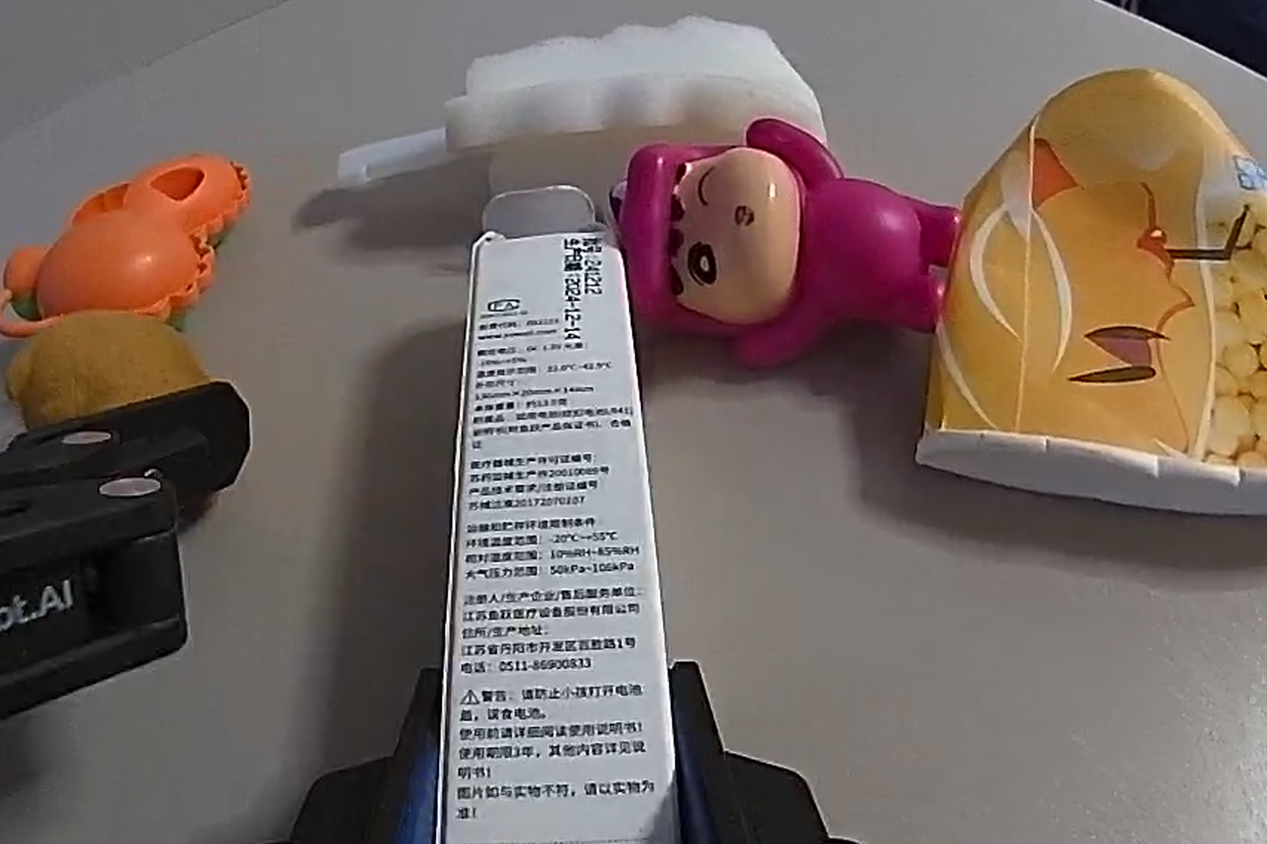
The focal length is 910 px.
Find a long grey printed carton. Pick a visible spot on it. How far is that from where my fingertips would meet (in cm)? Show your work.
Where the fingertips would meet: at (567, 720), depth ≈ 12.9 cm
Long grey printed carton: at (560, 644), depth ≈ 10.8 cm
Ahead = object depth − fingertip depth = 10.8 − 12.9 = -2.1 cm
Right of the fingertips ≈ -0.1 cm
Down from the fingertips ≈ -1.6 cm
Distance = √(ahead² + right² + down²) = √((-2.1)² + (-0.1)² + (-1.6)²) = 2.6 cm
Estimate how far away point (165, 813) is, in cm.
12.7
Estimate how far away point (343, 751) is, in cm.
13.3
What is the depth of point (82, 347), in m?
0.155
